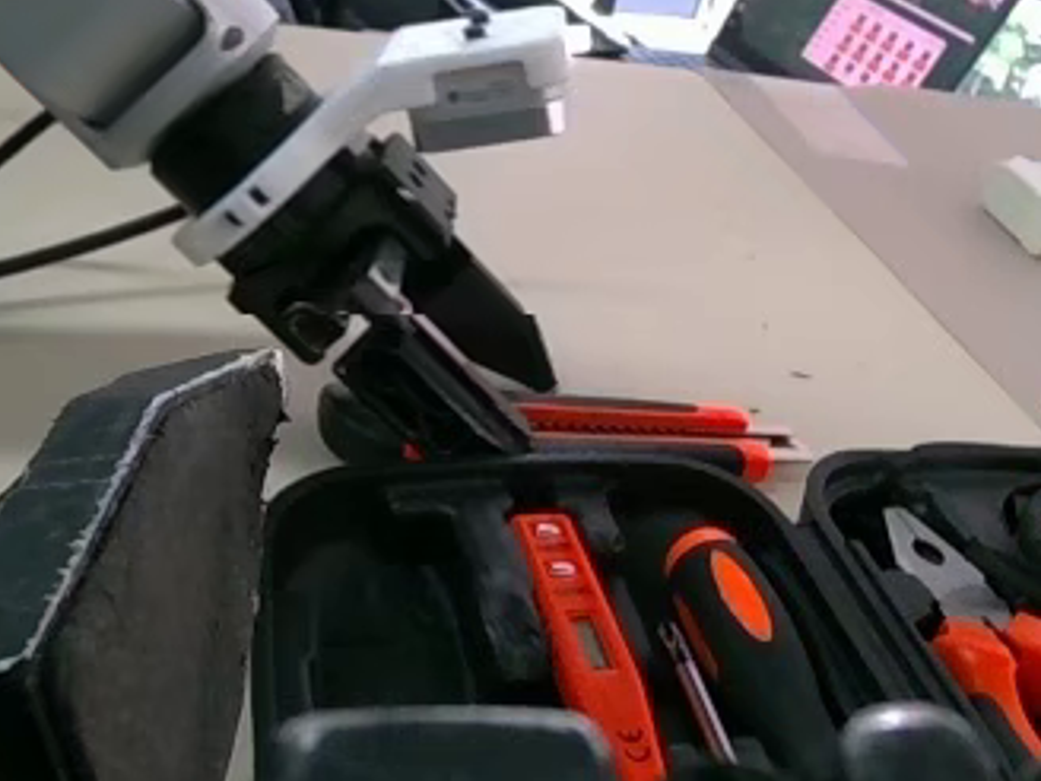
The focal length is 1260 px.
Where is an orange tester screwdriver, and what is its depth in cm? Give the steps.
Position in the image: (598, 677)
Opposite edges: (554, 671), (628, 641)
Apparent size = sqrt((628 - 554)^2 + (671 - 641)^2) = 80 px
Physical size: about 1.9 cm
Distance = focal length * physical size / apparent size = 1260 * 1.9 / 80 = 29.9 cm
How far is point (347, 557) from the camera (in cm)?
31.4
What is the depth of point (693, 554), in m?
0.327
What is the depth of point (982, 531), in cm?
36.7
